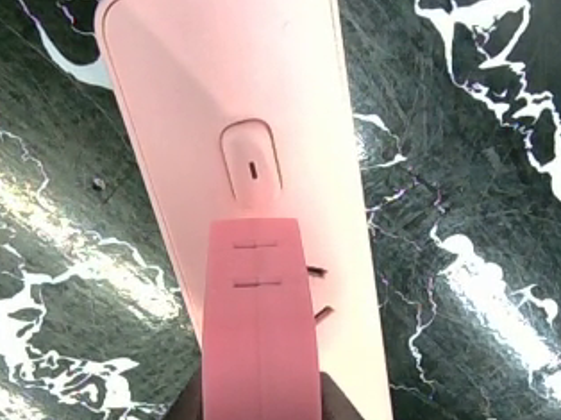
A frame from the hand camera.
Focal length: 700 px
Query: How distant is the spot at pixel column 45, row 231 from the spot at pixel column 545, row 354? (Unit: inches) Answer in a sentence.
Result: The segment joining the spot at pixel column 545, row 354 and the spot at pixel column 45, row 231 has a length of 6.2 in.
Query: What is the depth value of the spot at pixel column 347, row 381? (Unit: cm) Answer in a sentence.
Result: Seen from the camera, the spot at pixel column 347, row 381 lies at a depth of 17.5 cm.
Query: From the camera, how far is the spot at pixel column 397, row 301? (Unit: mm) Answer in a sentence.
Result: From the viewpoint of this photo, the spot at pixel column 397, row 301 is 202 mm away.
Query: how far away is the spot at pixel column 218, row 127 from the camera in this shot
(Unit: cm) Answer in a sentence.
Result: The z-distance from the camera to the spot at pixel column 218, row 127 is 13.8 cm.
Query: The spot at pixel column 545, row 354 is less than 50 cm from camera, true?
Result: Yes.
